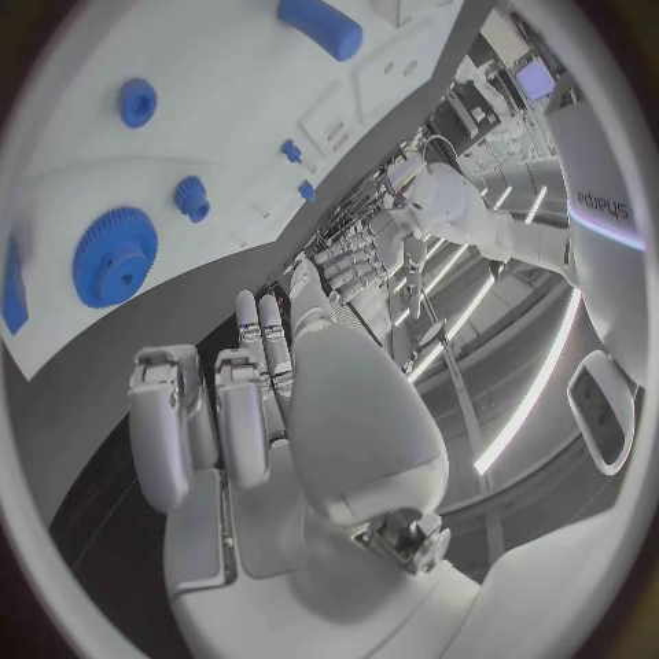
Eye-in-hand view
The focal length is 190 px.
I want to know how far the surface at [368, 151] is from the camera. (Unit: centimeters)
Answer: The depth is 34.4 centimeters.
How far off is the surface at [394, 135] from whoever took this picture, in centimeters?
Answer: 35.1 centimeters from the camera.
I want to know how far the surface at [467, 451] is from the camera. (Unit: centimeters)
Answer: Around 196.8 centimeters.
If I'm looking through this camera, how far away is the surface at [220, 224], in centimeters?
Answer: It's about 16.1 centimeters away.
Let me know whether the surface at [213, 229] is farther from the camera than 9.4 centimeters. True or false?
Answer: True.
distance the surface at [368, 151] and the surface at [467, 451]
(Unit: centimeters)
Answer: About 307.5 centimeters apart.
